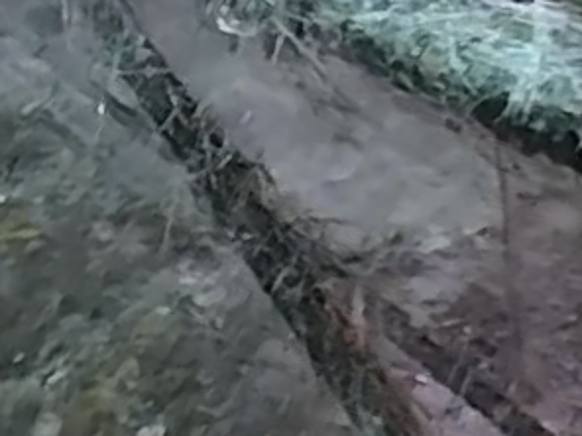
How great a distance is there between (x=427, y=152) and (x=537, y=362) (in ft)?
1.493

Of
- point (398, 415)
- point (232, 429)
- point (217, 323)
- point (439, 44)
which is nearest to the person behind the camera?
point (439, 44)

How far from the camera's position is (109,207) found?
5.740 ft

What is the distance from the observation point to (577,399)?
124.8 centimetres

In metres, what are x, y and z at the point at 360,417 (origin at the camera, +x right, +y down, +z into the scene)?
(0.029, 0.082, 0.463)

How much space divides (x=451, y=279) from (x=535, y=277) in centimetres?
11.0

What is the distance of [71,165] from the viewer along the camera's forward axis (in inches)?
74.31

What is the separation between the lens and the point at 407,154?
171.0cm

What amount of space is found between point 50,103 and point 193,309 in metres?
0.708

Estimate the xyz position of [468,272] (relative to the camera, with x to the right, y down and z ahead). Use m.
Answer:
(0.235, 0.072, 1.480)

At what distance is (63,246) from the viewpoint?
66.04 inches

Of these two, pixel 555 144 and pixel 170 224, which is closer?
pixel 555 144

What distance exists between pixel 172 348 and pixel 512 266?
0.457 m

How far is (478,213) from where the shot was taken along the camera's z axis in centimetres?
158.8

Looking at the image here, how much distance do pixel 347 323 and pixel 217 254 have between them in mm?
1090

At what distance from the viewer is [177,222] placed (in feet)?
5.547

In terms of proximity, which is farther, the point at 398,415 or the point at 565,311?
the point at 565,311

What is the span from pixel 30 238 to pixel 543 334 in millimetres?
782

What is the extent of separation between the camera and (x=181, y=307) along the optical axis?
152.8 cm

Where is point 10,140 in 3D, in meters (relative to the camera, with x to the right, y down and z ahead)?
(-0.479, -0.134, 1.966)

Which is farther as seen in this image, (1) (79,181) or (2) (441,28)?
(1) (79,181)

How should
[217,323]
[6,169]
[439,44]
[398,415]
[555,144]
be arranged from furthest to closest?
[6,169] > [217,323] > [398,415] > [439,44] > [555,144]

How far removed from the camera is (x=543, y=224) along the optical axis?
5.105ft
